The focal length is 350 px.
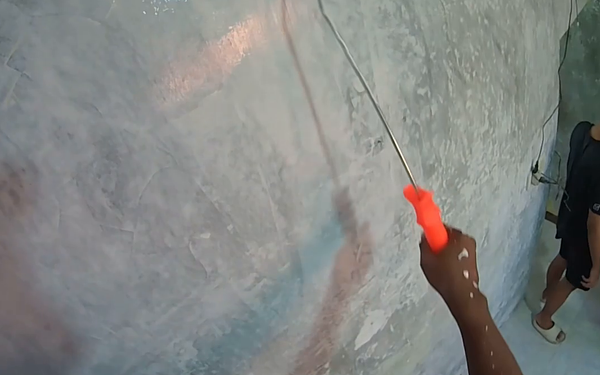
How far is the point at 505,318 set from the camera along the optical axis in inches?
71.81

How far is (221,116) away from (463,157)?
1.921ft

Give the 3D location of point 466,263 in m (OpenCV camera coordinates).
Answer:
(0.223, 0.100, 0.417)

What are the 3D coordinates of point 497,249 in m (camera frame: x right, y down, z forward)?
(0.750, 0.231, 1.148)

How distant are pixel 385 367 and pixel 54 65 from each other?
1081 millimetres

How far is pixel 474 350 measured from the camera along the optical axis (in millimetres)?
369

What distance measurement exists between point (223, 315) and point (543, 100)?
122.5cm

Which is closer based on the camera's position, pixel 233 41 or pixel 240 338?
pixel 233 41

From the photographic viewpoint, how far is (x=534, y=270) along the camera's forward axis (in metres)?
1.811

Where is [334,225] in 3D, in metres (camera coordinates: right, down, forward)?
(0.056, 0.062, 0.559)

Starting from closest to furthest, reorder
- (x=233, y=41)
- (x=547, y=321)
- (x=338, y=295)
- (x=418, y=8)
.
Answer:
(x=233, y=41) < (x=418, y=8) < (x=338, y=295) < (x=547, y=321)

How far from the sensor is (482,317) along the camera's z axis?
0.388m

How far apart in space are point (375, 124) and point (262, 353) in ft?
1.464

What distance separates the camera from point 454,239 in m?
0.430

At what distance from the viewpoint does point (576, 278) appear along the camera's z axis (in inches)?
52.54

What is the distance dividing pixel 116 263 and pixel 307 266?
0.303m

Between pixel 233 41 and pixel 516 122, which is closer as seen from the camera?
pixel 233 41

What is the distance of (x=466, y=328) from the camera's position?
38.3 centimetres

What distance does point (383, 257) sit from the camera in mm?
686

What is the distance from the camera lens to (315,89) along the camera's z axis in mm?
442

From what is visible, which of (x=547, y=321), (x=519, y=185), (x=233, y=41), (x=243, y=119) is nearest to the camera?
(x=233, y=41)

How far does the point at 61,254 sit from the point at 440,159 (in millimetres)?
682

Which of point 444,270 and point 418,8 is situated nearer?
point 444,270
